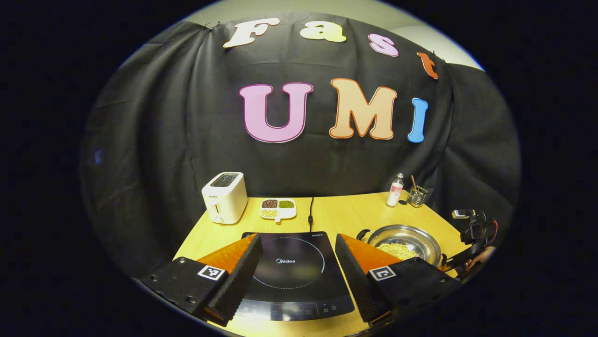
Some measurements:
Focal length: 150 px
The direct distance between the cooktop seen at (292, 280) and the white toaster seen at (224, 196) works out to 36.1 cm.
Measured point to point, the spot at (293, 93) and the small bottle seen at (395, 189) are 64.6 cm apart.
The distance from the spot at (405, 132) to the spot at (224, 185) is 87.6 cm.
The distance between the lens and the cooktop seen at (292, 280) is 24.9 cm.
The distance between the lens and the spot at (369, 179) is 71.2 cm.
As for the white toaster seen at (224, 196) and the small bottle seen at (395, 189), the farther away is the small bottle.
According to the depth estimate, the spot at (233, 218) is 49.2 cm from the camera.
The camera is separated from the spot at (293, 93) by 52.0 cm.
